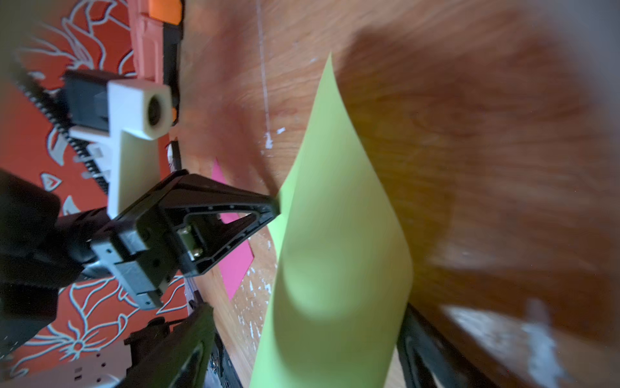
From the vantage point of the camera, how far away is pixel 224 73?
0.24m

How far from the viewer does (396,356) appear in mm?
110

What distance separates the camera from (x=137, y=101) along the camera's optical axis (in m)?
0.13

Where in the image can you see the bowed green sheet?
(335,251)

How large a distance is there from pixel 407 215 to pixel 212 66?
0.916 ft

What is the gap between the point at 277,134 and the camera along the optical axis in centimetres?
17.1

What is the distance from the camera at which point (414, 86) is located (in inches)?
3.42

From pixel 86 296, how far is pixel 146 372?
31.11 inches

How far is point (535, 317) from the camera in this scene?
0.220ft

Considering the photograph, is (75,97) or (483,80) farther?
(75,97)

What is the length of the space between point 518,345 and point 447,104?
0.259 ft

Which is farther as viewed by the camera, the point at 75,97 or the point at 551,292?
the point at 75,97

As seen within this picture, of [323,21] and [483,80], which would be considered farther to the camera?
[323,21]

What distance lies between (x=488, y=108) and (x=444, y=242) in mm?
47

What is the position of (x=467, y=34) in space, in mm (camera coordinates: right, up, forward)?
(54, 48, 72)

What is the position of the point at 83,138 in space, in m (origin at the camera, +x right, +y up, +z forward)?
(-0.141, 0.031, 0.138)

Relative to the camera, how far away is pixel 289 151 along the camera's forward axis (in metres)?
0.16

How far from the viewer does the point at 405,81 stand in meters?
0.09
